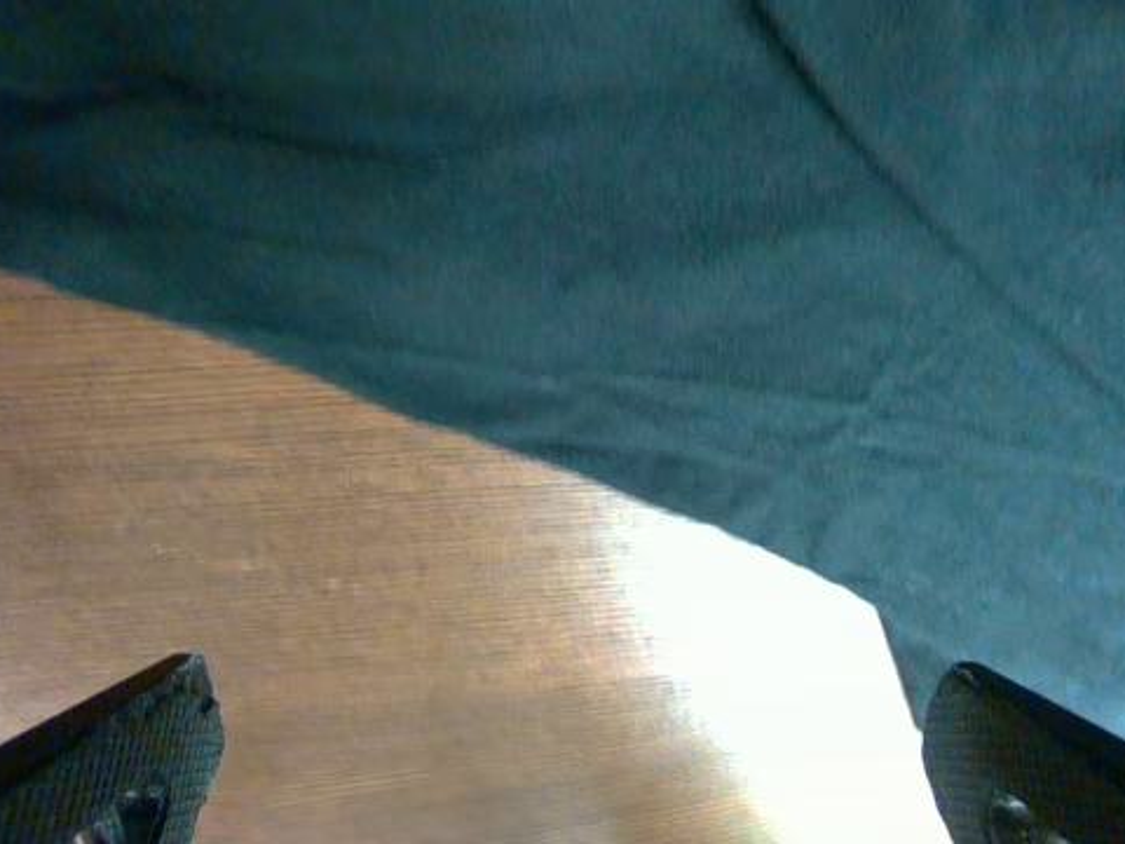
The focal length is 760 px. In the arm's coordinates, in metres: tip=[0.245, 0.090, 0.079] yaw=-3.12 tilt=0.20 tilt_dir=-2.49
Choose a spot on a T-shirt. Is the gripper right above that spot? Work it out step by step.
T-shirt: at (830, 261)
Spot straight below the gripper: (512, 450)
Error right in the picture ≈ 0.075 m
Error up in the picture ≈ 0.043 m
Picture right, in the arm's axes = (cos(yaw), sin(yaw)) = (cos(-3.12), sin(-3.12)) = (-1.000, -0.022)
Picture up, in the arm's axes = (-sin(yaw), cos(yaw)) = (0.022, -1.000)
Move = error right * picture right + error up * picture up = 0.075 * (-1.000, -0.022) + 0.043 * (0.022, -1.000) = (-0.074, -0.045) m
Target = tip + move = (0.245, 0.090) + (-0.074, -0.045) = (0.171, 0.045) m
Distance to move = sqrt((-0.074)^2 + (-0.045)^2) = 0.087 m
Lined up (within 0.02 m)? 0.087 >= 0.02, so no
